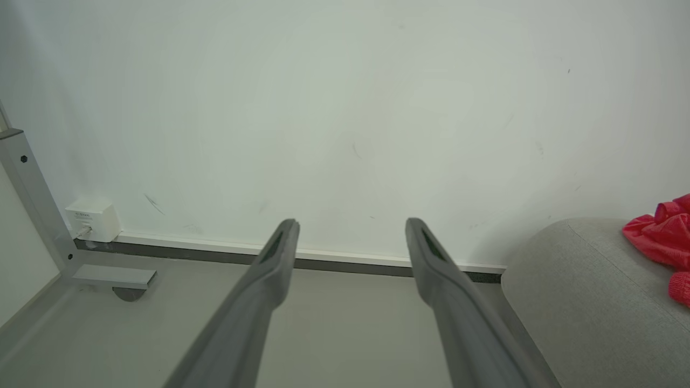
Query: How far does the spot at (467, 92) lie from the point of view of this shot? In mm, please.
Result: 524 millimeters
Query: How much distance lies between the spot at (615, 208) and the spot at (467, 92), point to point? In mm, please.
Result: 573 millimeters
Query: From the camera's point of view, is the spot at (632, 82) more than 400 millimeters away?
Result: yes
